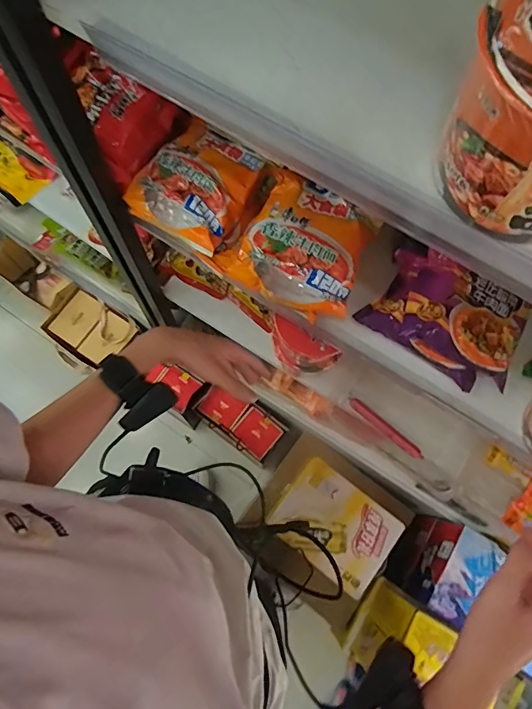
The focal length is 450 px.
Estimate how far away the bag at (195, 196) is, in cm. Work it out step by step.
Edge pixels: (225, 137), (166, 233)
True size ≈ 15.3 cm
Apparent size = √((225 − 166)² + (233 − 137)²) = 113 px
Distance = focal length × true size / apparent size = 450 × 15.3 / 113 = 60.9 cm
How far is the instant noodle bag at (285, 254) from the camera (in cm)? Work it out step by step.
Edge pixels: (221, 251), (345, 316)
True size ≈ 18.5 cm
Apparent size = √((345 − 221)² + (316 − 251)²) = 140 px
Distance = focal length × true size / apparent size = 450 × 18.5 / 140 = 59.5 cm
